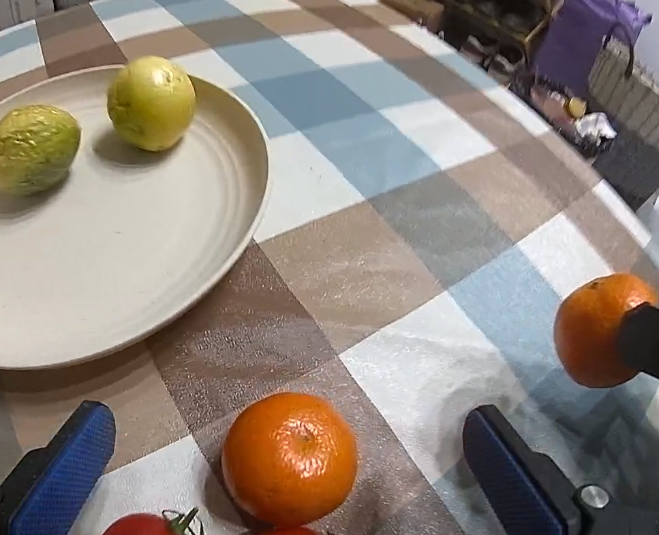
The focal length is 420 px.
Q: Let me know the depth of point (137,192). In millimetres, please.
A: 191 mm.
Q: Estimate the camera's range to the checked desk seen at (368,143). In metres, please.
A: 0.252 m.
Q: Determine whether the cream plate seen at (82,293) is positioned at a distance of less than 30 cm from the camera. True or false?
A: True.
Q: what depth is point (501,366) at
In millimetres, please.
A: 178 mm.
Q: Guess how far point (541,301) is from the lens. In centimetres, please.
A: 20.6 cm.
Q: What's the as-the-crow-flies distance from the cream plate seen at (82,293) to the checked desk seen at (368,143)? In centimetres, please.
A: 18.3 cm.
